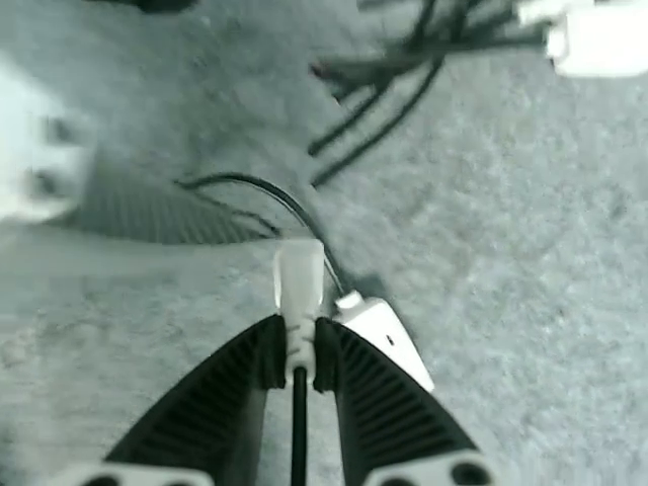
Judge whether the white plug at x=298, y=275 lies more than 20 cm away from the camera.
Answer:
No
How far from the camera would you say the spot at pixel x=572, y=164 is in centimetres?
Answer:
About 23.5 cm
What's the depth of the spot at pixel x=46, y=214 in this frame in centimetres?
Answer:
About 20.5 cm
Quick one: depth of the spot at pixel x=404, y=286 in centimetres?
Answer:
About 22.5 cm
